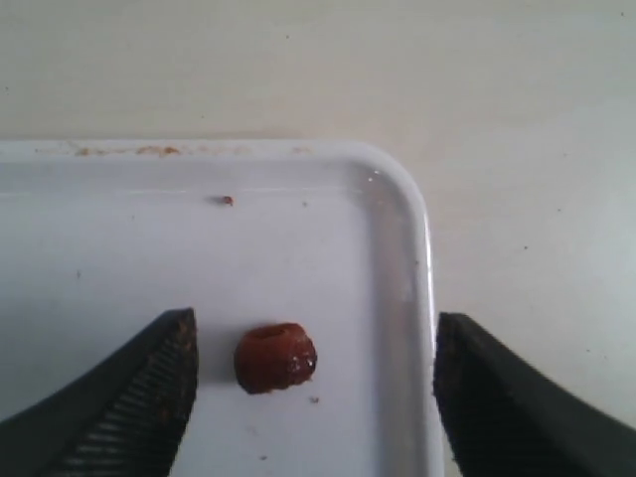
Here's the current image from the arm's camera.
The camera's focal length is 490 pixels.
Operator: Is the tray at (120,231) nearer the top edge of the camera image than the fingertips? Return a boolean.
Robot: true
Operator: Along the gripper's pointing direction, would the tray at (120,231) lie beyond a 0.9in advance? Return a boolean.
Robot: true
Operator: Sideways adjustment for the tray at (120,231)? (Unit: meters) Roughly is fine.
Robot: 0.07m left
